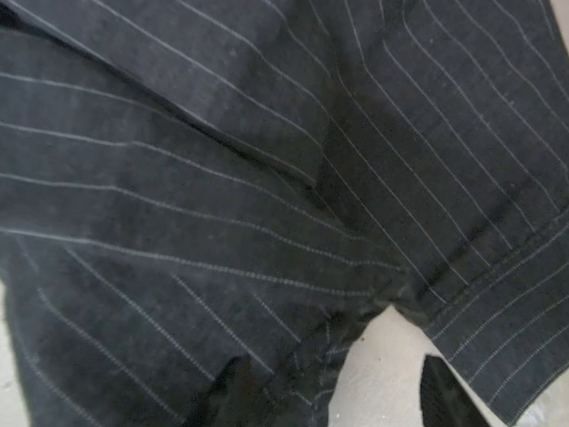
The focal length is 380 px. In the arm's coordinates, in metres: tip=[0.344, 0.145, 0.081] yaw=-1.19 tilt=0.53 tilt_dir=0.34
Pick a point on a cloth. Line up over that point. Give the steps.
Cloth: at (204, 60)
Going straight down, the gripper lands at: (328, 312)
Error right in the image ≈ -0.036 m
Error up in the image ≈ 0.080 m
Image right, in the arm's axes = (cos(yaw), sin(yaw)) = (cos(-1.19), sin(-1.19)) = (0.372, -0.928)
Image up, in the arm's axes = (-sin(yaw), cos(yaw)) = (0.928, 0.372)
Move = error right · image right + error up · image up = -0.036 · (0.372, -0.928) + 0.080 · (0.928, 0.372) = (0.061, 0.063) m
New position = tip + move = (0.344, 0.145) + (0.061, 0.063) = (0.405, 0.208) m
Distance to move = √(0.061² + 0.063²) = 0.088 m
Lined up before the move (within 0.02 m)? 0.088 ≥ 0.02, so no
